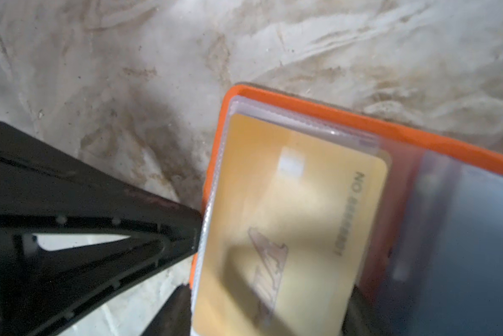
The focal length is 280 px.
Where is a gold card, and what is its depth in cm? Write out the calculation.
Position in the image: (297, 195)
Edge pixels: (206, 238), (353, 281)
Apparent span = √((353 - 206)² + (281 - 238)²) = 153 px
Actual span ≈ 5.4 cm
Distance from the camera = focal length · actual span / apparent span = 280 · 5.4 / 153 = 9.9 cm
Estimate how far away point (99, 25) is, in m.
0.13
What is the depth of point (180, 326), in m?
0.08
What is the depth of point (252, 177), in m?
0.10
